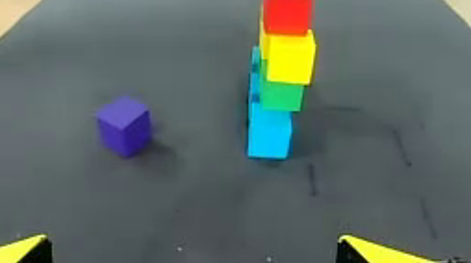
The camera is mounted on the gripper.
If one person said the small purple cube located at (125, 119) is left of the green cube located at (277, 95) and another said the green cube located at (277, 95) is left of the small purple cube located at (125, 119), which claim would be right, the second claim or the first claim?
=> The first claim.
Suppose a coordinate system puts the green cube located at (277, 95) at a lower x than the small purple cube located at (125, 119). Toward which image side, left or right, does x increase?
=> Left.
